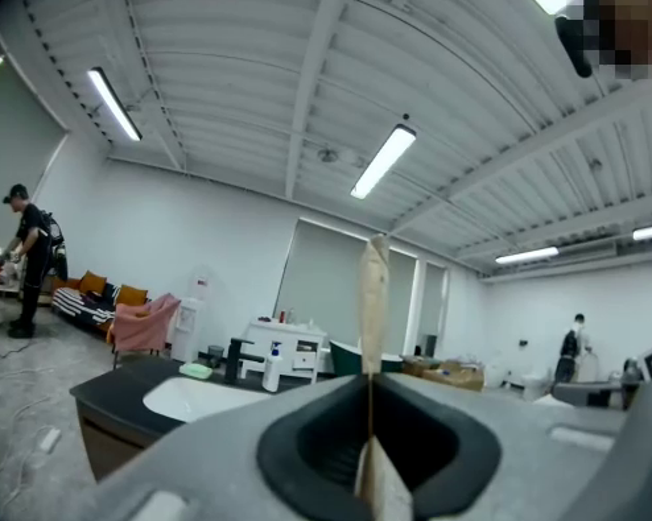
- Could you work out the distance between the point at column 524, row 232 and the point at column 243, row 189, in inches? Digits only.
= 183.4
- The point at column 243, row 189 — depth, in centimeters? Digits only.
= 324.8
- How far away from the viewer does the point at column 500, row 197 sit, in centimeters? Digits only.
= 189.6
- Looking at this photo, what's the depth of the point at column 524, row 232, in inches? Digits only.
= 87.6
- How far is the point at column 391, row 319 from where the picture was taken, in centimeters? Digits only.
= 345.5
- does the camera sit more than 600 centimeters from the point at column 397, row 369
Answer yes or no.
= No
